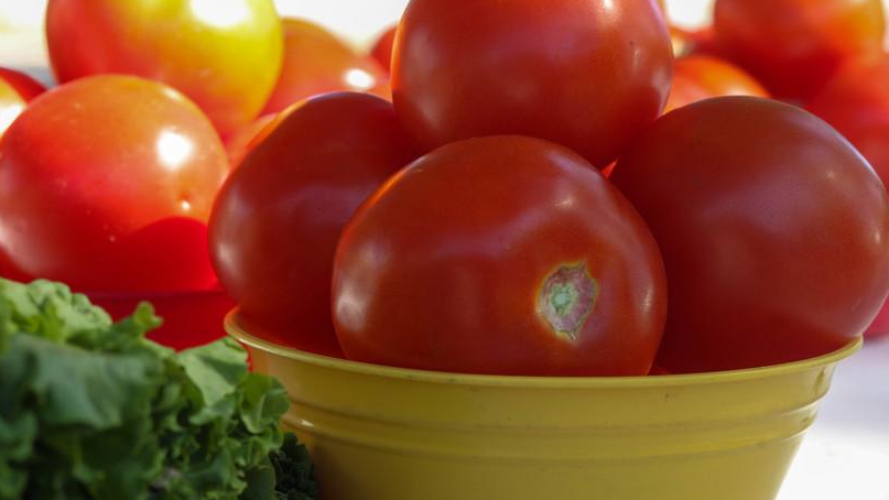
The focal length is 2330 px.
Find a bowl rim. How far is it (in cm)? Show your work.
Location: (524, 381)
Endpoints: (228, 334), (858, 350)
Span in the image = sqrt((858 - 228)^2 + (350 - 334)^2) = 630 px
True span ≈ 14.3 cm
Depth = focal length * true span / span in the image = 2330 * 14.3 / 630 = 52.9 cm
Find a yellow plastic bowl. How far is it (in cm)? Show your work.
Location: (549, 471)
Endpoints: (316, 460), (781, 477)
Span in the image = sqrt((781 - 316)^2 + (477 - 460)^2) = 465 px
True span ≈ 11.0 cm
Depth = focal length * true span / span in the image = 2330 * 11.0 / 465 = 55.1 cm
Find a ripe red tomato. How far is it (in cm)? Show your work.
Location: (498, 267)
Endpoints: (336, 259), (661, 279)
Span in the image = sqrt((661 - 336)^2 + (279 - 259)^2) = 326 px
True span ≈ 7.4 cm
Depth = focal length * true span / span in the image = 2330 * 7.4 / 326 = 52.9 cm
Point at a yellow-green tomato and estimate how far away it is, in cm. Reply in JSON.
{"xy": [169, 15], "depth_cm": 68.2}
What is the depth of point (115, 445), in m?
0.467
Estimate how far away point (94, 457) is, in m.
0.466
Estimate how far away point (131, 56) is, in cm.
67.8
